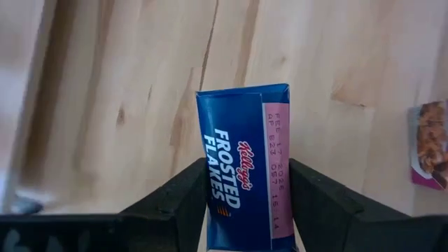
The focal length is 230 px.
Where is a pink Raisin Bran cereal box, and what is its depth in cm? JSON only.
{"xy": [428, 146], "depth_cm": 19.1}
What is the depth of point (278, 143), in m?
0.091
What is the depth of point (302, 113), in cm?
22.7
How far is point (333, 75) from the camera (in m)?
0.226
